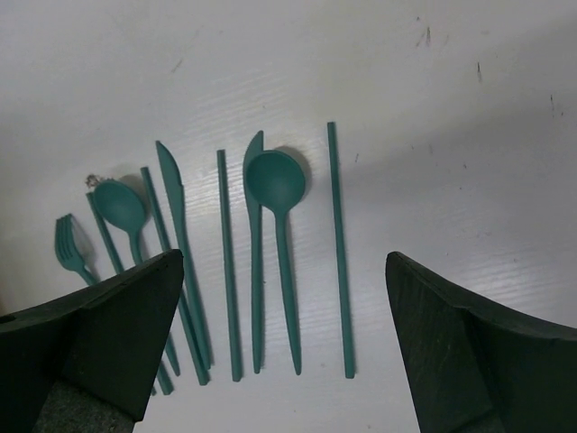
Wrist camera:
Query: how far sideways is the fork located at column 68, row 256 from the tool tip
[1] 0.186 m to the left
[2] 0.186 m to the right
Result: 1
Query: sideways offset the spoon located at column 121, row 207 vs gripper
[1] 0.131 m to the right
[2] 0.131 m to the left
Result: 2
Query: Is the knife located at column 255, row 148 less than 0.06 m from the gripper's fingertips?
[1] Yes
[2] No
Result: 2
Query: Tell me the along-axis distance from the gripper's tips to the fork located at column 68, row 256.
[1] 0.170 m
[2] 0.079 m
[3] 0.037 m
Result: 2
